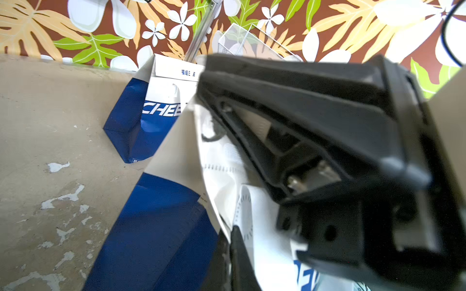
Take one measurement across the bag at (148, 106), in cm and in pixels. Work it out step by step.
Actual span ≈ 26.7 cm
Opposite edges: (118, 152), (180, 60)
Span in the image = √((180 - 118)² + (152 - 60)²) = 111 px
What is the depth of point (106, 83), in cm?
54.0
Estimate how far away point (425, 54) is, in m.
0.45
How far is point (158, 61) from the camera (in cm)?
29.3
